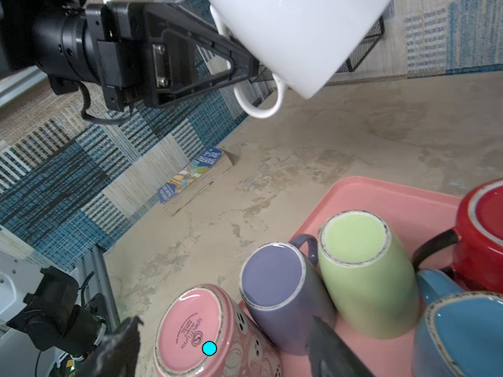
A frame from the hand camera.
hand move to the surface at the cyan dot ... 9 millimetres left, 110 millimetres down, 65 millimetres forward.
